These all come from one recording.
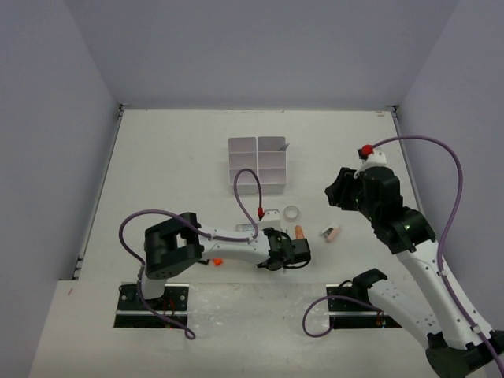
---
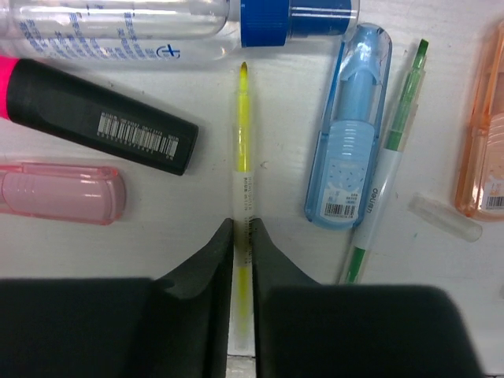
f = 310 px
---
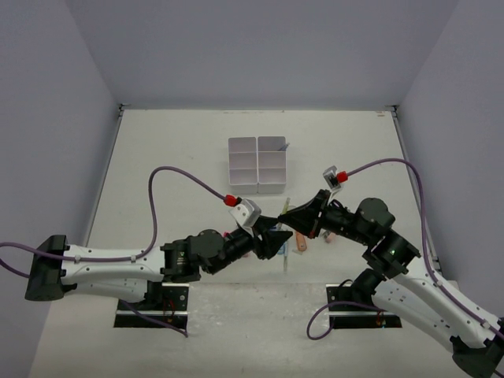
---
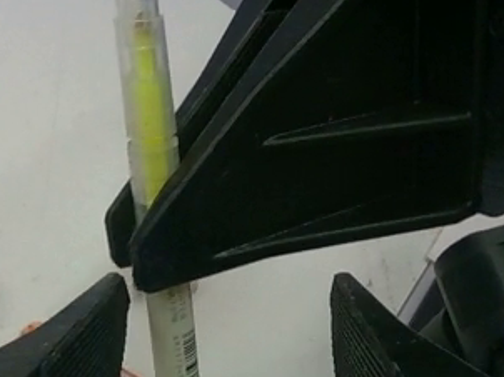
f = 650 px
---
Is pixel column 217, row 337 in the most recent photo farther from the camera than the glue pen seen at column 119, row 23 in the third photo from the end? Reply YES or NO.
YES
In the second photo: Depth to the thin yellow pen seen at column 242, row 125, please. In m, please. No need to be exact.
0.13 m
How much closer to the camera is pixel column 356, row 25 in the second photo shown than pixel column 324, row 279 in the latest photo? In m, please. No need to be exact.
0.40 m
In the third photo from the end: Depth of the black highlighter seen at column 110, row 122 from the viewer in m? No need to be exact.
0.12 m
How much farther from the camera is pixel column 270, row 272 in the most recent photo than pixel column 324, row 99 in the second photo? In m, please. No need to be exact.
0.36 m
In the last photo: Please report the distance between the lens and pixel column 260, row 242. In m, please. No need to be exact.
0.14 m
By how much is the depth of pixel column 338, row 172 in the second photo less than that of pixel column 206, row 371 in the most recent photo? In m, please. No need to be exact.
0.30 m
